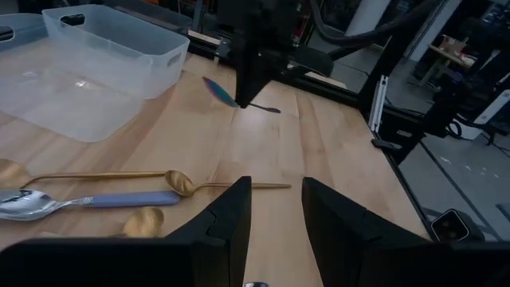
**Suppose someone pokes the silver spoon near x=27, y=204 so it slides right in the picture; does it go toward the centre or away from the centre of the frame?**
Toward the centre

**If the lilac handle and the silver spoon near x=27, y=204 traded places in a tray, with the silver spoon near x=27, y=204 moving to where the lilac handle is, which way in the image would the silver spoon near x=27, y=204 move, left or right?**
Right

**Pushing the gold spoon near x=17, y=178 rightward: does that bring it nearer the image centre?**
Yes

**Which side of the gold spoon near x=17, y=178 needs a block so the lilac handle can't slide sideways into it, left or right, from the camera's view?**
Right

